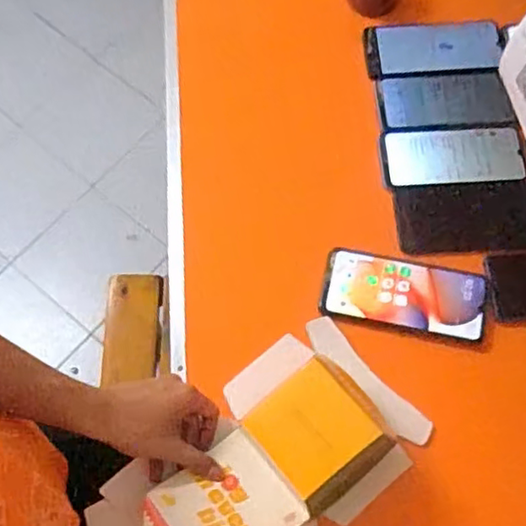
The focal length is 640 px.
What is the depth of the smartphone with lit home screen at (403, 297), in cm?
67.9
